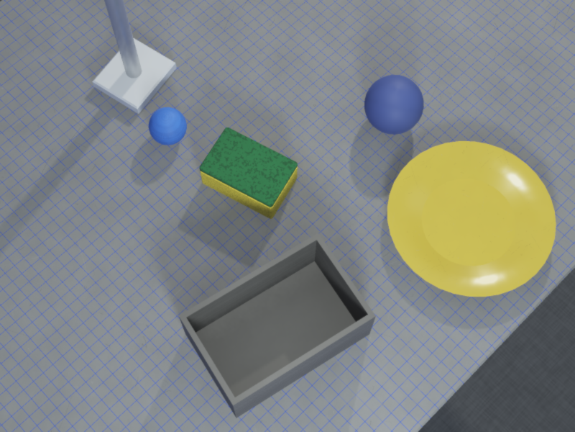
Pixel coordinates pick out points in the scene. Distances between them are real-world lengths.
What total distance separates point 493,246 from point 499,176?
82mm

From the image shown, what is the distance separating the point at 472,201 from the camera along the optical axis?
999mm

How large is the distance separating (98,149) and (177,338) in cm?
24.3

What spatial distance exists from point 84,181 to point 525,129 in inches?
19.98

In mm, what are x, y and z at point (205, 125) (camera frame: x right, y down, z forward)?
(-95, -104, 1039)

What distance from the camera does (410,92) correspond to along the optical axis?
3.230 ft

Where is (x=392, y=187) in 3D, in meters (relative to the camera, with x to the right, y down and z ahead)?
(0.116, -0.031, 0.989)

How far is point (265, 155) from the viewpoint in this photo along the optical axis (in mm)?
981

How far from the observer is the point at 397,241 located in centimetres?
96.5

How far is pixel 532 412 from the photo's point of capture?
1.70 meters

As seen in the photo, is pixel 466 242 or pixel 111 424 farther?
pixel 466 242

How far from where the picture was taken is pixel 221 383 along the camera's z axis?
0.86 m

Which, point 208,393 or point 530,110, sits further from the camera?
point 530,110

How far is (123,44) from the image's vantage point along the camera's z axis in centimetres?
98.0

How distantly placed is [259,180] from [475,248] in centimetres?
24.6

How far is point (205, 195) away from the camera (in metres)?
1.00

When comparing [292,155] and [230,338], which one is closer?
[230,338]
